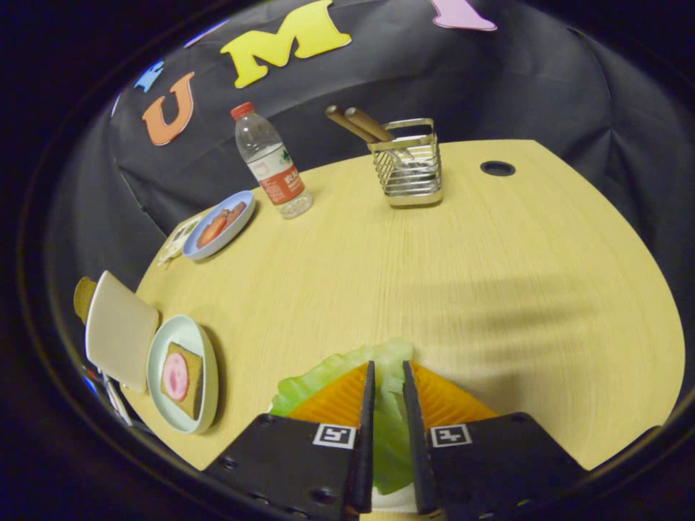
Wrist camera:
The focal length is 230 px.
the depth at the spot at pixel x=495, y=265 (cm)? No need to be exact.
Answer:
17
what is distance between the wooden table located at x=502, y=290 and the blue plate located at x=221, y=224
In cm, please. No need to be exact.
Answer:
48
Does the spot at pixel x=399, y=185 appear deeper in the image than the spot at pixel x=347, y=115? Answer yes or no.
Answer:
yes
